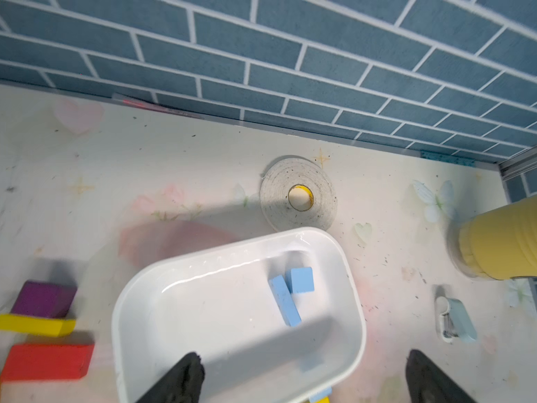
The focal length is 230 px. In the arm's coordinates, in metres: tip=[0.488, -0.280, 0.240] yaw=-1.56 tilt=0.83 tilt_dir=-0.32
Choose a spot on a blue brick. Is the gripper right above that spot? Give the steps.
Blue brick: at (297, 18)
Spot straight below the gripper: (245, 318)
Error right in the picture ~ 0.018 m
Error up in the picture ~ 0.284 m
Picture right, in the arm's axes = (cos(yaw), sin(yaw)) = (cos(-1.56), sin(-1.56)) = (0.011, -1.000)
Picture up, in the arm's axes = (-sin(yaw), cos(yaw)) = (1.000, 0.011)
Move = error right * picture right + error up * picture up = 0.018 * (0.011, -1.000) + 0.284 * (1.000, 0.011) = (0.284, -0.015) m
New position = tip + move = (0.488, -0.280) + (0.284, -0.015) = (0.772, -0.295) m
Distance to move = sqrt(0.284**2 + (-0.015)**2) = 0.284 m
Lined up (within 0.02 m)? 0.284 >= 0.02, so no
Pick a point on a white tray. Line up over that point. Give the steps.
White tray: at (198, 303)
Spot straight below the gripper: (245, 318)
Error right in the picture ~ -0.056 m
Error up in the picture ~ 0.018 m
Picture right, in the arm's axes = (cos(yaw), sin(yaw)) = (cos(-1.56), sin(-1.56)) = (0.011, -1.000)
Picture up, in the arm's axes = (-sin(yaw), cos(yaw)) = (1.000, 0.011)
Move = error right * picture right + error up * picture up = -0.056 * (0.011, -1.000) + 0.018 * (1.000, 0.011) = (0.017, 0.056) m
New position = tip + move = (0.488, -0.280) + (0.017, 0.056) = (0.505, -0.224) m
Distance to move = sqrt(0.017**2 + 0.056**2) = 0.059 m
Lined up to begin with (within 0.02 m)? 0.059 >= 0.02, so no
